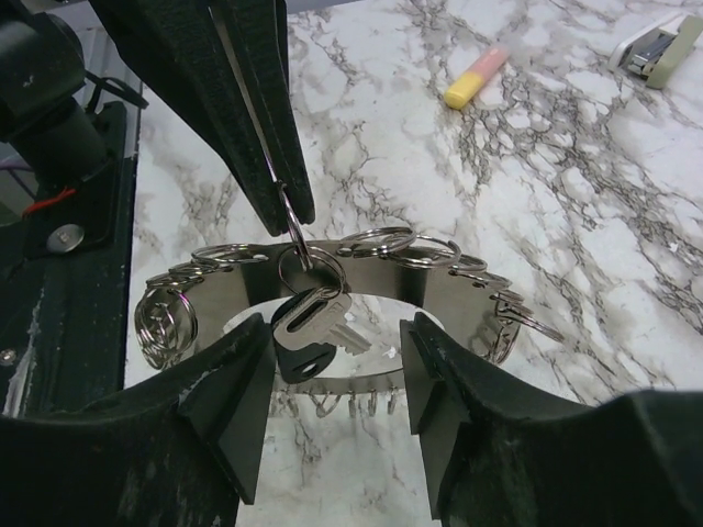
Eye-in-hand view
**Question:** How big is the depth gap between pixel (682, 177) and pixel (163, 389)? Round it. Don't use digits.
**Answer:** Twenty-seven centimetres.

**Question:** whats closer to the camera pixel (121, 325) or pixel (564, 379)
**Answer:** Pixel (564, 379).

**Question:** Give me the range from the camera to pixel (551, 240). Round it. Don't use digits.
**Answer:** Thirty-two centimetres.

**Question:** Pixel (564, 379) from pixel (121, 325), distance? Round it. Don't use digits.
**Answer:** Thirty centimetres.

